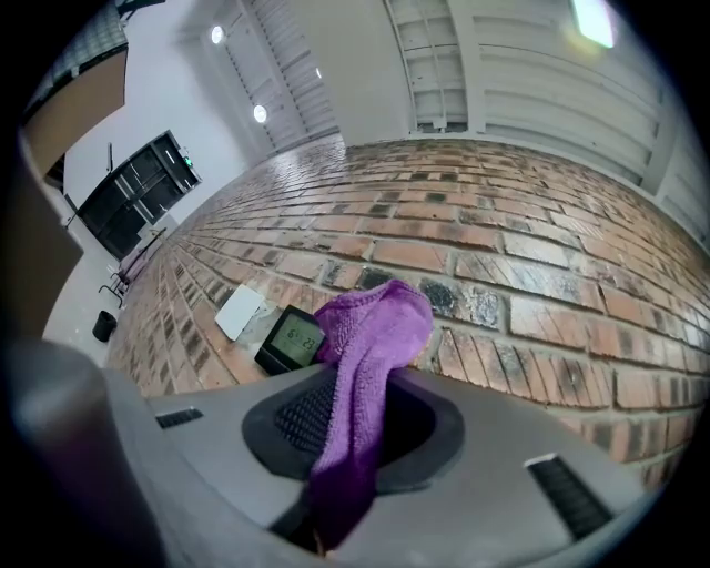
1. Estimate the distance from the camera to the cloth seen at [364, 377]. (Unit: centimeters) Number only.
8.1
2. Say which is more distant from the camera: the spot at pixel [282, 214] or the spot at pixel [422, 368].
spot at pixel [282, 214]
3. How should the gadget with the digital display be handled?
Gently, keeping its screen dry.
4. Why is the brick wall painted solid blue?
The bricks aren't blue; they're reddish-orange and tan with some dark patches.
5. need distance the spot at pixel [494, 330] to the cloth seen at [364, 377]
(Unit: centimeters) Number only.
15.0
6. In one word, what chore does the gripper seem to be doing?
Wiping
